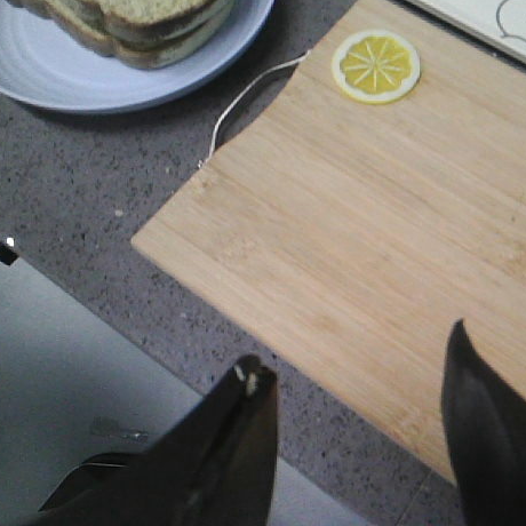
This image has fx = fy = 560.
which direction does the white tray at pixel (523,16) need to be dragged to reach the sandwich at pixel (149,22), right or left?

left

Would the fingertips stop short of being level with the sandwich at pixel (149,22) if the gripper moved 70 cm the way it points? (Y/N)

N

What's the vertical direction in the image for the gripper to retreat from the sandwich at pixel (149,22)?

down

